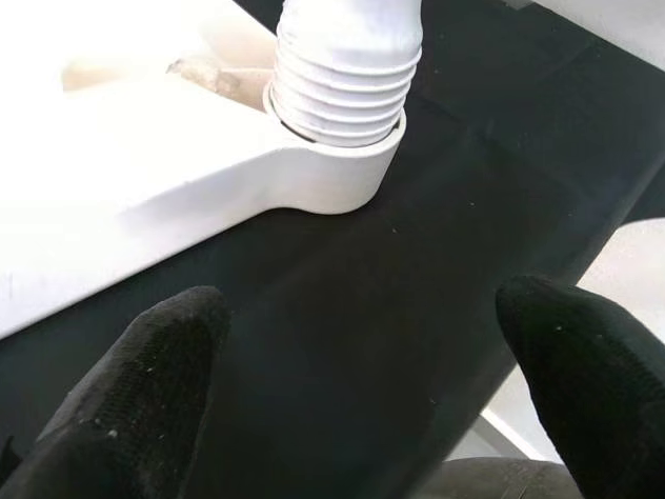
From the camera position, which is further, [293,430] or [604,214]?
[604,214]

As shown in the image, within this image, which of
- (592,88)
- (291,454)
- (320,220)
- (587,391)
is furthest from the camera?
(592,88)

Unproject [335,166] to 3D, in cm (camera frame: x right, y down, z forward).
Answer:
(0.1, -3.6, 19.1)

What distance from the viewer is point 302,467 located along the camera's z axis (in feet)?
0.509

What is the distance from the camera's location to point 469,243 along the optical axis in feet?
0.734

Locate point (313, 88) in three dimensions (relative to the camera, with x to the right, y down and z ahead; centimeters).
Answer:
(-0.8, -6.2, 16.6)

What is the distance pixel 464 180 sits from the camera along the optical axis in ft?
0.816

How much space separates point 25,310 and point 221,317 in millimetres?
116

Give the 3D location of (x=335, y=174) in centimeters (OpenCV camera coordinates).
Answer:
(0.1, -3.4, 19.5)

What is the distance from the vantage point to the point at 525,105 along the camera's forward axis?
0.988 ft

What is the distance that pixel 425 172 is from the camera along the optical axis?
0.812 feet

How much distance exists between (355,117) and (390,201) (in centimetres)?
6.7

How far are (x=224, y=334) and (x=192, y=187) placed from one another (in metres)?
0.093

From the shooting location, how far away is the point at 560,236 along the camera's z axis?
0.238 metres

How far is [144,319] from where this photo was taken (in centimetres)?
7.8

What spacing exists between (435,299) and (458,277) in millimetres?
19

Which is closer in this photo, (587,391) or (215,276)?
(587,391)

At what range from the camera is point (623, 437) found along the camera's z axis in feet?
0.203

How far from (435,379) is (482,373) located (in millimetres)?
23

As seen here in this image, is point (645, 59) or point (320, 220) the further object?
point (645, 59)

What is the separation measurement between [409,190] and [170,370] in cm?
18.9

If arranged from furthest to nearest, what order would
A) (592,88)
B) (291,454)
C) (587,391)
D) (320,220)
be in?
(592,88)
(320,220)
(291,454)
(587,391)

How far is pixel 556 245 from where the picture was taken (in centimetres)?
23.4
